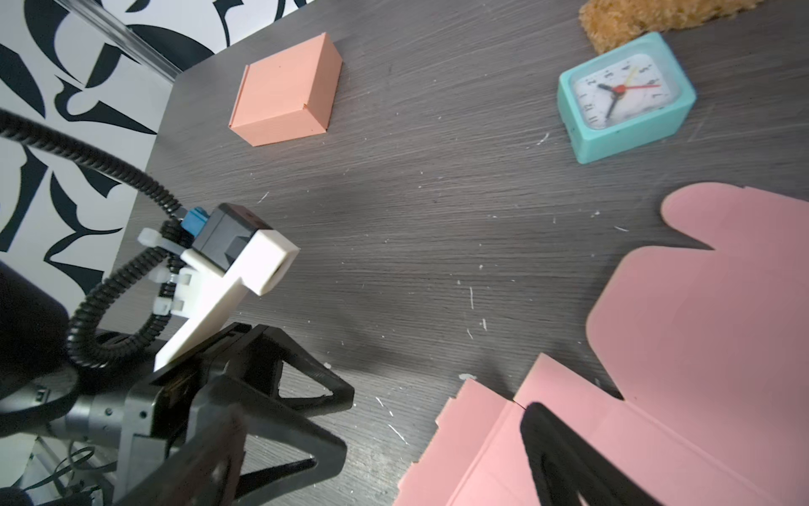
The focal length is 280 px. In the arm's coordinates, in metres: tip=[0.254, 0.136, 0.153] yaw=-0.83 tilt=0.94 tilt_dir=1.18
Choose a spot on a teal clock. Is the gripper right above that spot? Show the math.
Teal clock: pixel (628, 95)
Where the gripper would land: (473, 390)
Offset right in the image ~ 0.123 m
Offset up in the image ~ 0.168 m
Image right, in the arm's axes = (cos(yaw), sin(yaw)) = (cos(-0.83), sin(-0.83)) = (0.675, -0.738)
Image up, in the arm's axes = (-sin(yaw), cos(yaw)) = (0.738, 0.675)
Move = offset right * image right + offset up * image up = 0.123 * (0.675, -0.738) + 0.168 * (0.738, 0.675) = (0.207, 0.023) m
Target = tip + move = (0.254, 0.136) + (0.207, 0.023) = (0.461, 0.159) m
Distance to move = sqrt(0.207**2 + 0.023**2) = 0.208 m
Lined up (within 0.02 m)? 0.208 >= 0.02, so no
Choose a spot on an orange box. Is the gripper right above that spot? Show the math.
Orange box: pixel (285, 100)
Where the gripper would land: (473, 390)
Offset right in the image ~ -0.188 m
Offset up in the image ~ 0.309 m
Image right, in the arm's axes = (cos(yaw), sin(yaw)) = (cos(-0.83), sin(-0.83)) = (0.675, -0.738)
Image up, in the arm's axes = (-sin(yaw), cos(yaw)) = (0.738, 0.675)
Move = offset right * image right + offset up * image up = -0.188 * (0.675, -0.738) + 0.309 * (0.738, 0.675) = (0.101, 0.347) m
Target = tip + move = (0.254, 0.136) + (0.101, 0.347) = (0.355, 0.483) m
Distance to move = sqrt(0.101**2 + 0.347**2) = 0.361 m
Lined up (within 0.02 m)? 0.361 >= 0.02, so no
